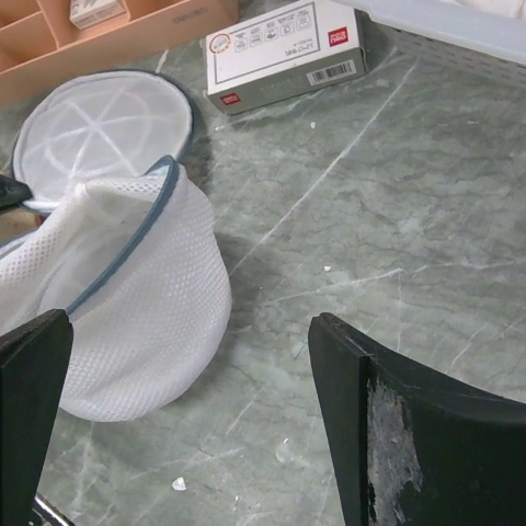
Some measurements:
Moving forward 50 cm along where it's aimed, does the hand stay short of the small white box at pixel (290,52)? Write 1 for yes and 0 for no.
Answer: 0
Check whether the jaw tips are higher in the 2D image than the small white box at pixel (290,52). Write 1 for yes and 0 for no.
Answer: 0.
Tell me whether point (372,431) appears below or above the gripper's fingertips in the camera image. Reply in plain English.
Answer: Point (372,431) appears below the gripper's fingertips in the camera image.
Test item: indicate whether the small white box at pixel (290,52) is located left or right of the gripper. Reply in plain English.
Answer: To center on the small white box at pixel (290,52), the arm must translate right.
